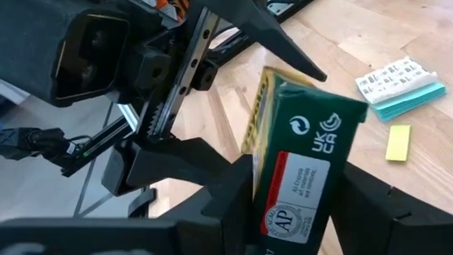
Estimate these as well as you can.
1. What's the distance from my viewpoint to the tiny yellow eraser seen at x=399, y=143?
0.282m
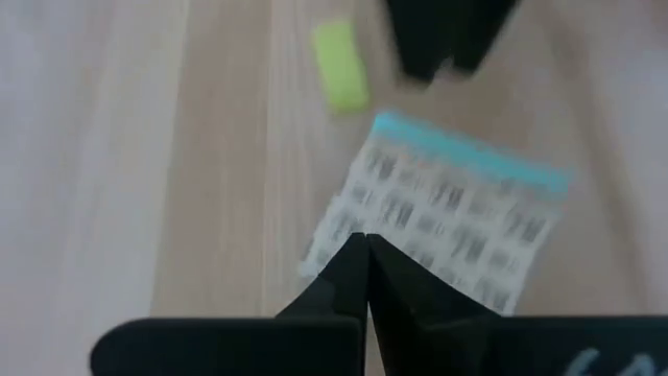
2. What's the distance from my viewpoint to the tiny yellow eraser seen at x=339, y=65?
0.171m
